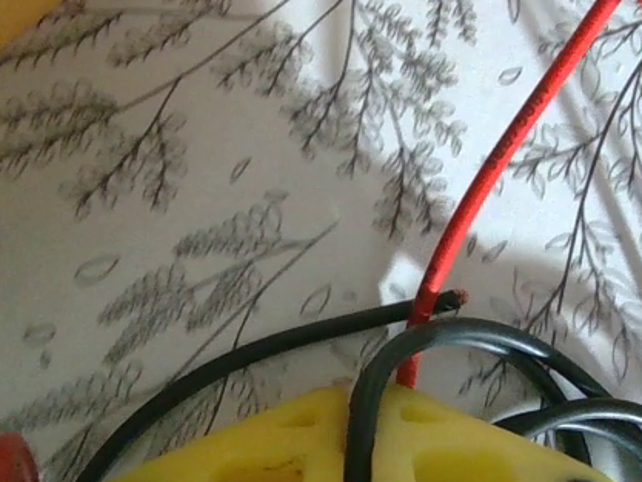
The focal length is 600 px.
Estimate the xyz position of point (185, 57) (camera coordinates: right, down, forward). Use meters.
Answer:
(-0.025, -0.035, 0.112)

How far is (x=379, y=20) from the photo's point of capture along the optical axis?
11.8 centimetres

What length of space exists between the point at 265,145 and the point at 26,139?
4.1 cm

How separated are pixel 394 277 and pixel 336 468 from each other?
0.141 ft

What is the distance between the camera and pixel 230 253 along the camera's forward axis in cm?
10.4

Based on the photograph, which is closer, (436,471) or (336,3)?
(436,471)

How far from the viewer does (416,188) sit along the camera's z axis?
0.364 feet

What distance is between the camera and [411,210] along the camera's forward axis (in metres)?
0.110

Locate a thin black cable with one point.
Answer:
[354,422]

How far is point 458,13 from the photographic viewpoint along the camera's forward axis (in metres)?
0.121

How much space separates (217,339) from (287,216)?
0.024m

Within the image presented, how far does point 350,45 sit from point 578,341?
0.231 ft

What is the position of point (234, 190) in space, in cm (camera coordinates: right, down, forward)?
(-1.5, -0.9, 10.7)

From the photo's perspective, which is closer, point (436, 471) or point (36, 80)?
point (436, 471)

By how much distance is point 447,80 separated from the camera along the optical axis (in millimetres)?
117

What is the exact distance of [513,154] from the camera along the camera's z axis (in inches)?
4.51

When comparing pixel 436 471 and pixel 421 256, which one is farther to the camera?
pixel 421 256

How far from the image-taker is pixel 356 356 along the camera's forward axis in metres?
0.103
